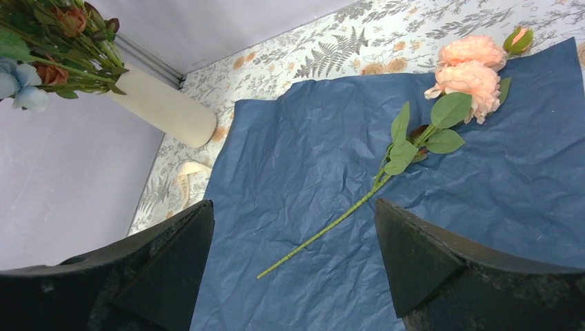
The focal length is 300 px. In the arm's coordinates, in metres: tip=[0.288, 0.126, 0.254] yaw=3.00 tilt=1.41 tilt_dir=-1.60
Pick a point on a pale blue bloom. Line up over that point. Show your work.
Pale blue bloom: pixel (18, 76)
Spot straight below the gripper: (424, 273)
Error right in the image ≈ -0.358 m
Error up in the image ≈ 0.225 m
Image right, in the arm's axes = (cos(yaw), sin(yaw)) = (cos(3.00), sin(3.00)) = (-0.990, 0.141)
Image up, in the arm's axes = (-sin(yaw), cos(yaw)) = (-0.141, -0.990)
Move = error right · image right + error up · image up = -0.358 · (-0.990, 0.141) + 0.225 · (-0.141, -0.990) = (0.323, -0.273) m
Target = tip + move = (0.288, 0.126) + (0.323, -0.273) = (0.611, -0.147) m
Length of the move = √(0.323² + (-0.273)²) = 0.423 m
Lined up to begin with (within 0.02 m)? 0.423 ≥ 0.02, so no
